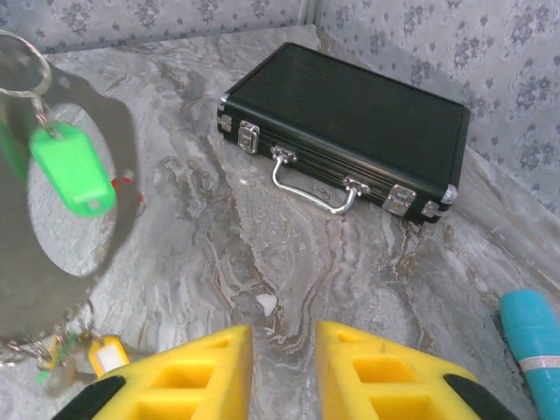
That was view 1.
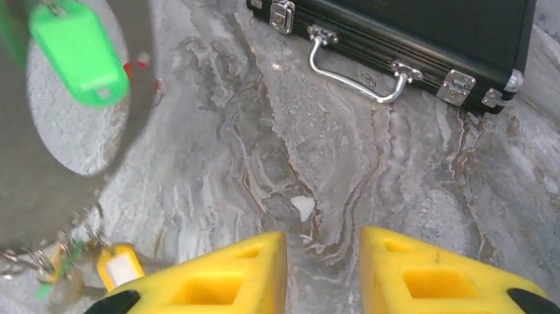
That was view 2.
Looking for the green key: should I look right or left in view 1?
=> left
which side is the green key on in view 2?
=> left
